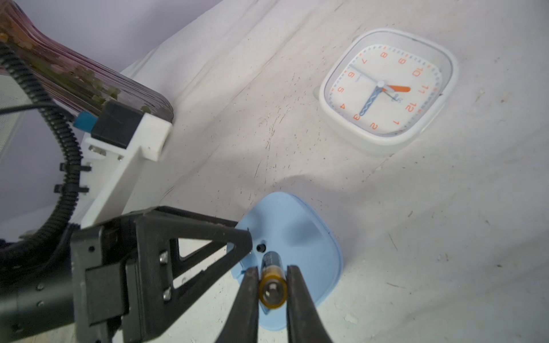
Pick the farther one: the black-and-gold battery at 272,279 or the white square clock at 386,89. The white square clock, it's more distant.
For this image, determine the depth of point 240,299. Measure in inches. About 2.8 inches from the camera.
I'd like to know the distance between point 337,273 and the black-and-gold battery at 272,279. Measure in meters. 0.074 meters
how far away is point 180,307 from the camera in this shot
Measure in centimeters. Close to 12.1 centimeters.
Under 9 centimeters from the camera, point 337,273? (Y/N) N.
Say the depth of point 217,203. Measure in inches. Depth: 10.2 inches.
